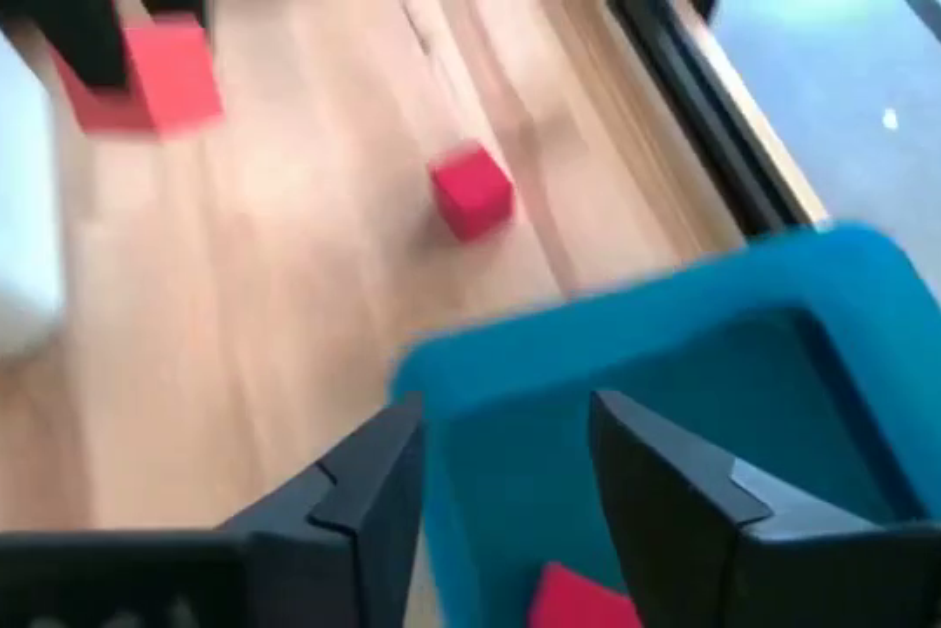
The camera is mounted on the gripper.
Prompt: Measure how far the red block @ (471, 182) is from the gripper's fingertips.
(A) 0.169 meters (B) 0.733 meters (C) 1.529 meters (D) 0.352 meters
Response: (A)

